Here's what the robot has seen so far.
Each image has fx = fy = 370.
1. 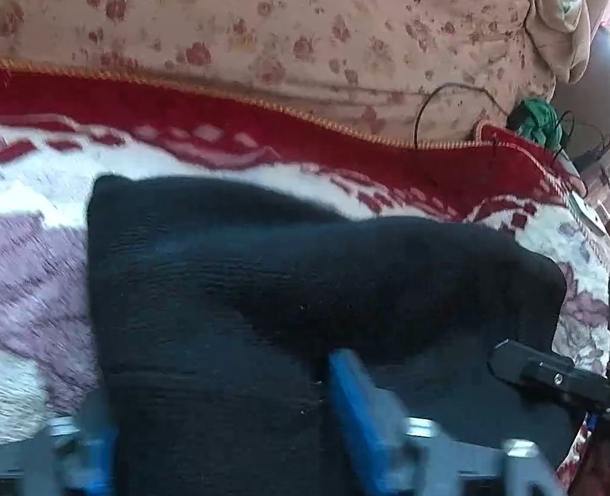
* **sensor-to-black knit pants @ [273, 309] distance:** 10.3 cm.
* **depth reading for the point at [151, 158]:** 21.8 cm.
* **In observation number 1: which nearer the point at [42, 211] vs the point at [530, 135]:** The point at [42, 211].
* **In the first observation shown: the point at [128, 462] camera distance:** 7.3 cm.
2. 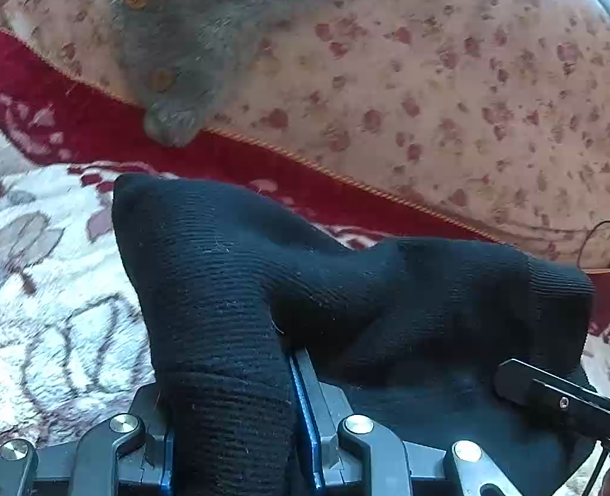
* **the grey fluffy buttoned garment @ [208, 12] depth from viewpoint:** 33.7 cm.
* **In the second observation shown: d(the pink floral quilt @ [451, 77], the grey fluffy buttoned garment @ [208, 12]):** 33.1 cm.
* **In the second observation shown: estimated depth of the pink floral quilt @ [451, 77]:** 45.2 cm.
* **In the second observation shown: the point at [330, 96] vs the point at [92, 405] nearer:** The point at [92, 405].
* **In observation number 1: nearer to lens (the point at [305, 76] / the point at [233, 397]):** The point at [233, 397].
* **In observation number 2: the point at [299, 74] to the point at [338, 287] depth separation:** 28.7 cm.
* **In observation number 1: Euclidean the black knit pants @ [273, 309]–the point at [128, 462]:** 5.8 cm.
